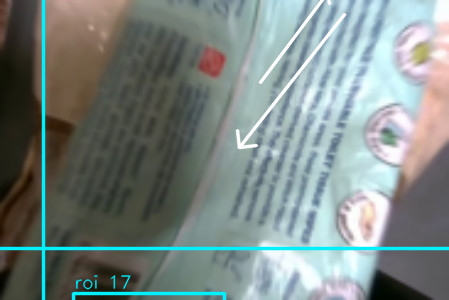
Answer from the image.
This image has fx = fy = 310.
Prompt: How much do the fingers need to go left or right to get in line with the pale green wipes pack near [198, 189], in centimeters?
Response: Right: 0.3 cm.

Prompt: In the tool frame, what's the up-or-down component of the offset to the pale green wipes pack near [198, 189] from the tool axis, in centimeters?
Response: Up: 4.2 cm.

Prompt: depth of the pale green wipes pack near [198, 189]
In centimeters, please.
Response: 6.1 cm.

